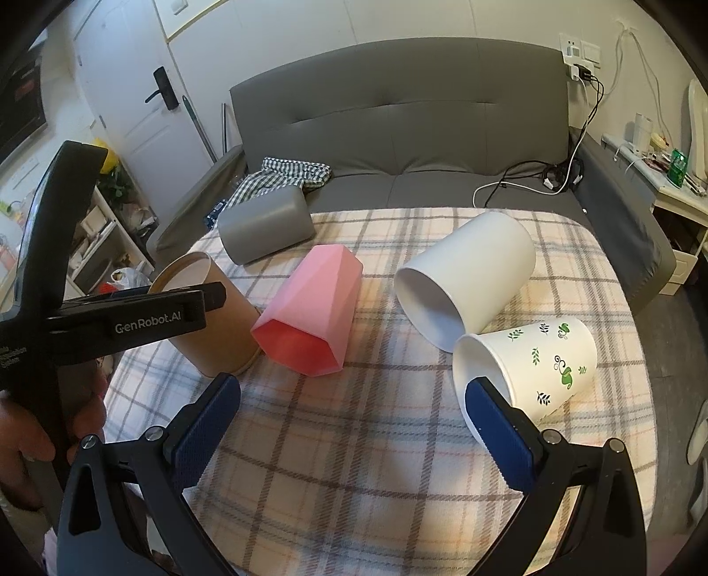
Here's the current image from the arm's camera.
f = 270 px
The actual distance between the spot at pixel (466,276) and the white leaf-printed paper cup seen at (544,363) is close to 2.7 inches.
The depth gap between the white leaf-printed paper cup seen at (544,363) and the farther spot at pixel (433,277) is 1.7 inches.
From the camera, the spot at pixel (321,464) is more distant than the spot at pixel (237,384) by 2.3 inches.
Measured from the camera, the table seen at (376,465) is 6.0 inches away.
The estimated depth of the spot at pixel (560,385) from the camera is 4.2 inches.
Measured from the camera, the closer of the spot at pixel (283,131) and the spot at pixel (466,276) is the spot at pixel (466,276).
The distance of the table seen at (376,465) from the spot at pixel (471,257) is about 5.8 inches.
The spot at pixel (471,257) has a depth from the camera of 6.3 inches.
